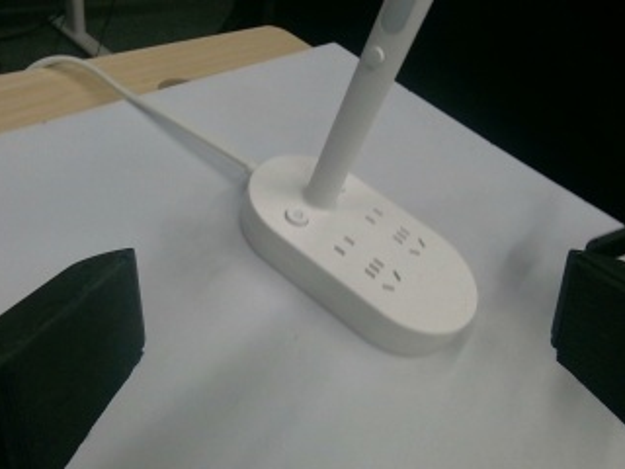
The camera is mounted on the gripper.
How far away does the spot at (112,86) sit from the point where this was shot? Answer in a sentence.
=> The depth is 14.5 inches.
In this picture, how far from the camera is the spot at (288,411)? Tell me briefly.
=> Around 8.9 inches.
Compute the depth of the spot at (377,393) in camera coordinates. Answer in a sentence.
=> The depth is 9.8 inches.
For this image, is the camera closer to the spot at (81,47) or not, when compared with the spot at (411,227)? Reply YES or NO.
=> NO.
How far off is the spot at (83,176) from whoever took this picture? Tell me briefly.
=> Close to 11.4 inches.
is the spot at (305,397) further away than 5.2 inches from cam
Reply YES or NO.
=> YES.
